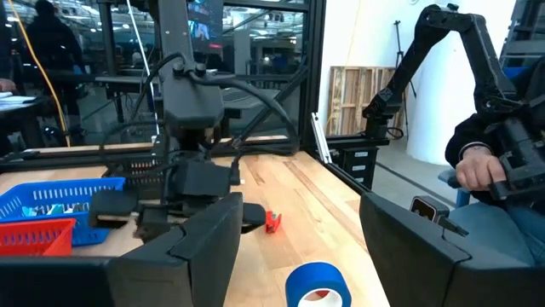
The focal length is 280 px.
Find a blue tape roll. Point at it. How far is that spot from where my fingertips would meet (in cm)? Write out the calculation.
Where the fingertips would meet: at (300, 204), depth ~ 11.0 cm
Blue tape roll: at (317, 276), depth ~ 26.4 cm
Forward = object depth - fingertip depth = 26.4 - 11.0 = 15.4 cm
Right of the fingertips ~ 3.0 cm
Down from the fingertips ~ 9.7 cm
Straight-line distance = sqrt(forward**2 + right**2 + down**2) = sqrt(15.4**2 + 3.0**2 + 9.7**2) = 18.4 cm
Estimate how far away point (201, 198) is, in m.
0.28
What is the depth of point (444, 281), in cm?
6.0
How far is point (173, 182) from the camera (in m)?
0.27
